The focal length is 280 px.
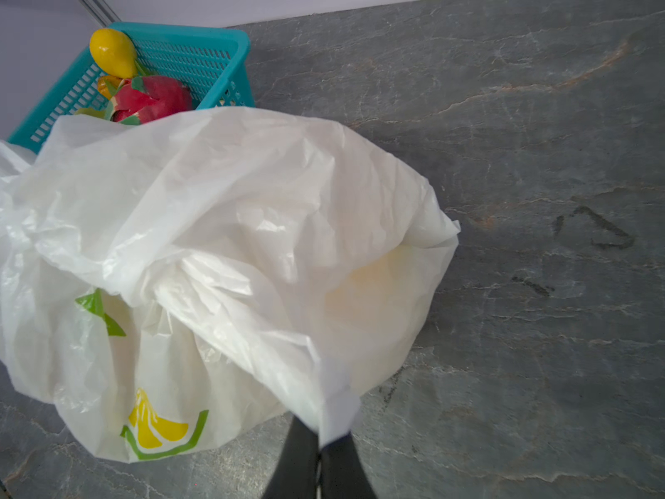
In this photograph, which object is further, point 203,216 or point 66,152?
point 66,152

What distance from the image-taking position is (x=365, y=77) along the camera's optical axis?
36.5 cm

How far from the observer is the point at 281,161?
0.107m

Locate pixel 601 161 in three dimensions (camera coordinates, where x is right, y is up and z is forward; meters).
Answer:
(0.231, 0.071, 0.252)

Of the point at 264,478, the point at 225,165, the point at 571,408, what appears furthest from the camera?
the point at 264,478

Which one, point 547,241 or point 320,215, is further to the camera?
point 547,241

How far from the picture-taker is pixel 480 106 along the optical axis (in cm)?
30.3

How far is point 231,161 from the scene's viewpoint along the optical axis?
10.7 cm

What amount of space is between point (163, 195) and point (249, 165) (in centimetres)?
3.2

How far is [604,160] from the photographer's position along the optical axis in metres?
0.252

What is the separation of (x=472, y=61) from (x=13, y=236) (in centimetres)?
41.5

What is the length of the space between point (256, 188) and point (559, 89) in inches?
13.35

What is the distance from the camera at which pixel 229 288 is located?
0.261ft

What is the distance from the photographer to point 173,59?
0.385 m

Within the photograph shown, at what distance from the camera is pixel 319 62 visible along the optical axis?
1.320 feet

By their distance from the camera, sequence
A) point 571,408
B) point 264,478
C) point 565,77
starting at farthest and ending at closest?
1. point 565,77
2. point 264,478
3. point 571,408

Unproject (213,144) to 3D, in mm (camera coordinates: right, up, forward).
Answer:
(-50, 41, 114)

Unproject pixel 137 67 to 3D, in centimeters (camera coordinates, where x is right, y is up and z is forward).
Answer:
(-30.6, 26.7, 41.4)

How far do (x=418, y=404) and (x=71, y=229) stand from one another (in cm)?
24.0

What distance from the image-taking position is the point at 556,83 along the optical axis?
11.35 inches

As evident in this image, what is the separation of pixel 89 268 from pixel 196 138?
0.061m

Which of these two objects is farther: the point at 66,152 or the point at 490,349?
the point at 490,349

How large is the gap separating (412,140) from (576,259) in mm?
178
